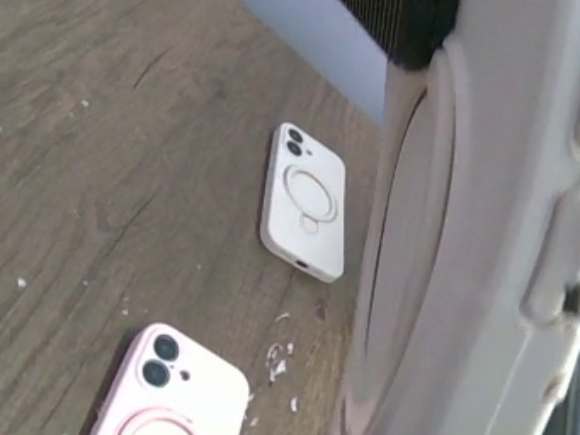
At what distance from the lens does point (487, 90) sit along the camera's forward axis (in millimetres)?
64

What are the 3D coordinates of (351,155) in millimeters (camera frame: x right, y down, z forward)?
(63, -62, 673)

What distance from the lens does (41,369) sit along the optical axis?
343 mm

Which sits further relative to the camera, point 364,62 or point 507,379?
point 364,62

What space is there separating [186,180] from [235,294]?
9.4 cm

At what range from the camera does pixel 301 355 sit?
0.464 m

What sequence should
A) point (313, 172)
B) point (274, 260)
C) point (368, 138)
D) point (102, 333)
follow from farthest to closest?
point (368, 138)
point (313, 172)
point (274, 260)
point (102, 333)

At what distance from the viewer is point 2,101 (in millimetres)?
430

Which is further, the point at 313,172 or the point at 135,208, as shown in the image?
the point at 313,172

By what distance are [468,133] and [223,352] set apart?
374 mm

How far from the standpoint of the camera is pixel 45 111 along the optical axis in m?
0.448

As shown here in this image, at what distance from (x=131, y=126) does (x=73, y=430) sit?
0.230 metres

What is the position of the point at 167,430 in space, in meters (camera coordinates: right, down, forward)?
(-0.064, 0.112, 0.353)

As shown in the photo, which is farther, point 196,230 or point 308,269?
point 308,269

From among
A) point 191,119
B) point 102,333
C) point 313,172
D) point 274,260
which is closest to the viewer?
point 102,333

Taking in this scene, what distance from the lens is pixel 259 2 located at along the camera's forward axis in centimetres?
75.1

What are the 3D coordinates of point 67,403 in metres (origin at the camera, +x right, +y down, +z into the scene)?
(-0.111, 0.093, 0.341)

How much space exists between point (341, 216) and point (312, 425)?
20.0 centimetres

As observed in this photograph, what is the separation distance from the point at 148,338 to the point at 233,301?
8.9 cm

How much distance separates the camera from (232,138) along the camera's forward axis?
56.1 centimetres

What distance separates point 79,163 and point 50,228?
0.058m

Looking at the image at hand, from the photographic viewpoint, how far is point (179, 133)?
0.520m

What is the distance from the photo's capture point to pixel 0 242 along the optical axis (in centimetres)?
37.2
